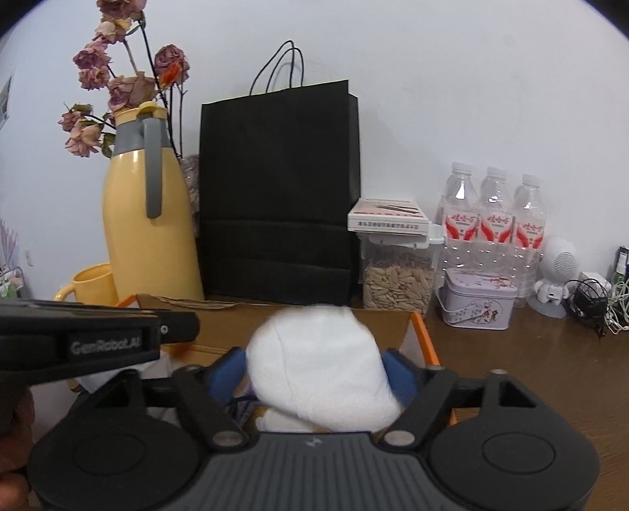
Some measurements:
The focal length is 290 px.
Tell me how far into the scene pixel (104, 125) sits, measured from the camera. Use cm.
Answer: 41.0 centimeters
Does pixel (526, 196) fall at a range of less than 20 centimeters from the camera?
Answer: no
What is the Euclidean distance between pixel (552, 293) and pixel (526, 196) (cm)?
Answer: 17.7 centimeters
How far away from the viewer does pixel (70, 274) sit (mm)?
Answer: 841 millimeters
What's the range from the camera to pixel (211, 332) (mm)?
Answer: 318 millimeters
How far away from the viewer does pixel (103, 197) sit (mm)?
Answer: 326 millimeters
